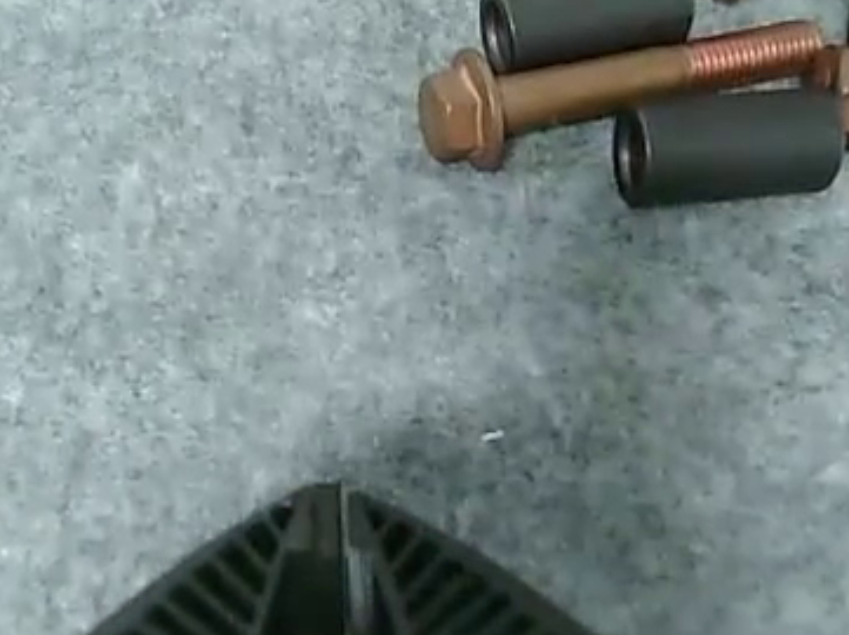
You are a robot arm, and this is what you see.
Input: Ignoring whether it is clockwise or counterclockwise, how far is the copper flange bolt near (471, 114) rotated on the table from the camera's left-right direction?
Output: 22°
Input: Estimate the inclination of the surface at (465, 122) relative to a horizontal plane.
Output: 36°
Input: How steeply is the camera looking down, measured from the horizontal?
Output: 67°
